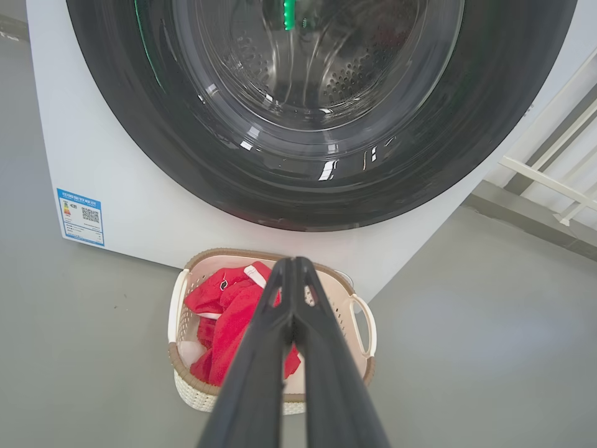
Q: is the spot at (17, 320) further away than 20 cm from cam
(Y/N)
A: Y
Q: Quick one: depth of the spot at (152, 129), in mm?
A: 371 mm
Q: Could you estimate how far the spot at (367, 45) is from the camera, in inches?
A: 14.8 in
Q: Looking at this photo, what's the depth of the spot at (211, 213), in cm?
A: 49.5 cm
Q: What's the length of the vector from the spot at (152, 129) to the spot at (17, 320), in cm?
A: 37.4 cm
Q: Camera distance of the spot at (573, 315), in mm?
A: 1080 mm
